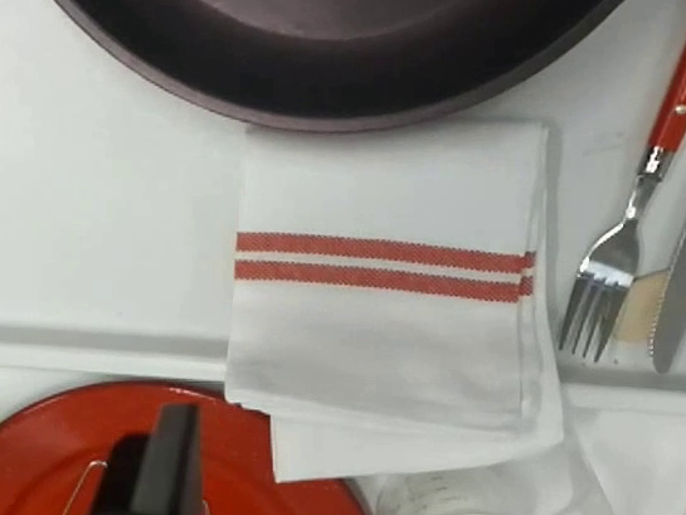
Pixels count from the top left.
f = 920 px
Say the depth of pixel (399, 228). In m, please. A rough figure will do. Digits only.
0.45
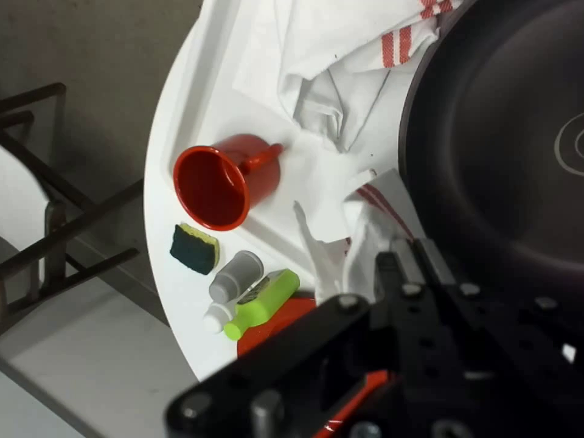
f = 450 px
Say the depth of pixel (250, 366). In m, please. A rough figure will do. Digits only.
0.10
